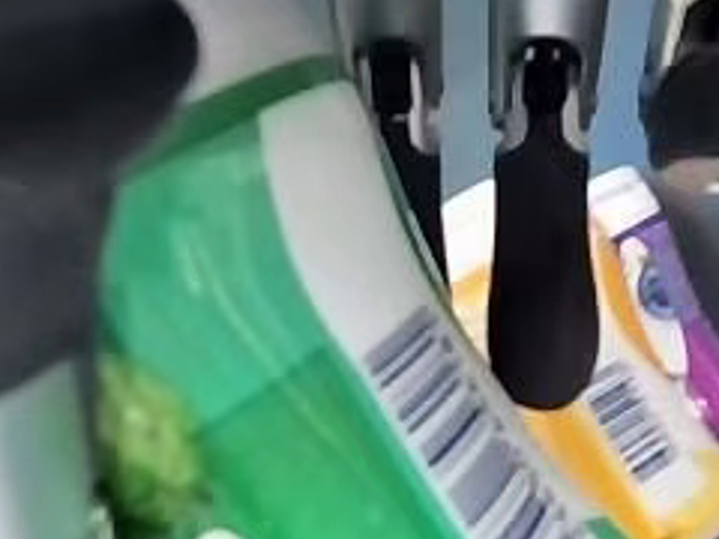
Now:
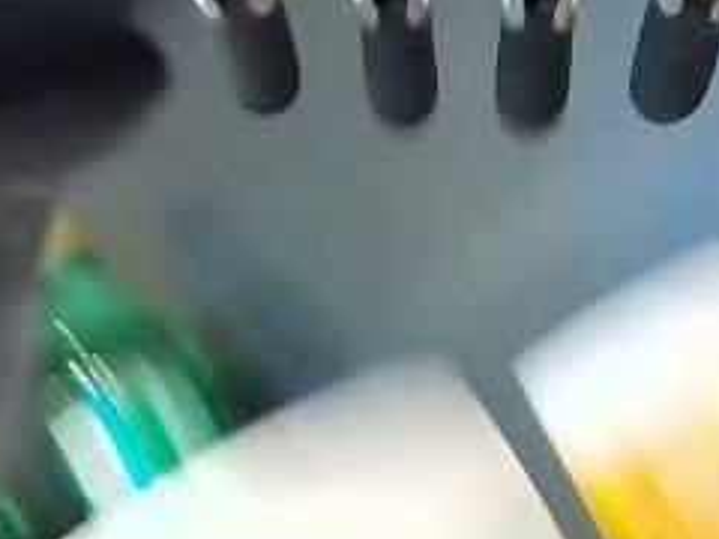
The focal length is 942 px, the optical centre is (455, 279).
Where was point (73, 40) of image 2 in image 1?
on the gripper
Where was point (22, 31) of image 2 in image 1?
on the gripper
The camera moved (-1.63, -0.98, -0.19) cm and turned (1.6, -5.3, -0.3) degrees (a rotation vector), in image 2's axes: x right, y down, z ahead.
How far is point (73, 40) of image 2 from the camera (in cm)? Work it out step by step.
Same point in image 1: it moves with the camera, so can't triangulate
Depth ≈ 6.1 cm
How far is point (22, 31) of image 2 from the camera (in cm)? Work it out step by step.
Same point in image 1: it moves with the camera, so can't triangulate
Depth ≈ 5.9 cm
